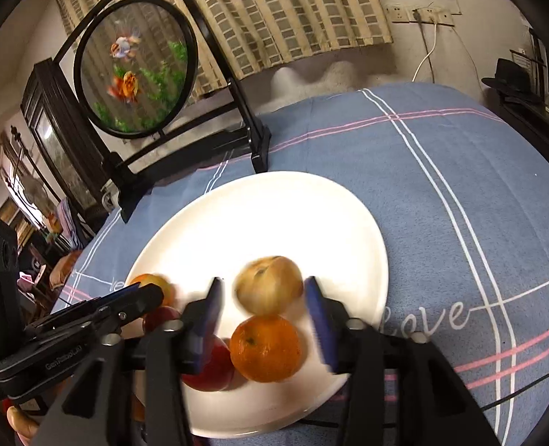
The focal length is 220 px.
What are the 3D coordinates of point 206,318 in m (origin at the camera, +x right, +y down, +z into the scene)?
(-0.027, 0.038, 0.080)

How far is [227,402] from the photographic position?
11.3 centimetres

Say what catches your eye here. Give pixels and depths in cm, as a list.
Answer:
- white oval plate (269, 214): 23.1 cm
- red plum (211, 370): 10.7 cm
- pale tan fruit (269, 285): 10.7 cm

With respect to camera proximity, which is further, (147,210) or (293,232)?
(147,210)

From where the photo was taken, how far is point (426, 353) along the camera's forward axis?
5.4 cm

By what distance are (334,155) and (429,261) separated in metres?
0.18

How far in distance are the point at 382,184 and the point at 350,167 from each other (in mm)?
49

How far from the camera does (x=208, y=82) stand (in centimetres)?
73.0

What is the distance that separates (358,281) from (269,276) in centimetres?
6.7

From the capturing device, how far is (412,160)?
0.21m

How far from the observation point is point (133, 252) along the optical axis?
30.1 cm

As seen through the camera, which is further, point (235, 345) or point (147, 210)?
point (147, 210)

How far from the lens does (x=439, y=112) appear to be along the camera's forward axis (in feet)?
0.79

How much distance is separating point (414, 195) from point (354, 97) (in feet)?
0.99

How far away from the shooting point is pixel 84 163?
1.03 meters

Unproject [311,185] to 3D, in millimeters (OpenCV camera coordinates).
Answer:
(36, -36, 208)

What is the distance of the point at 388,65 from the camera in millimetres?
669
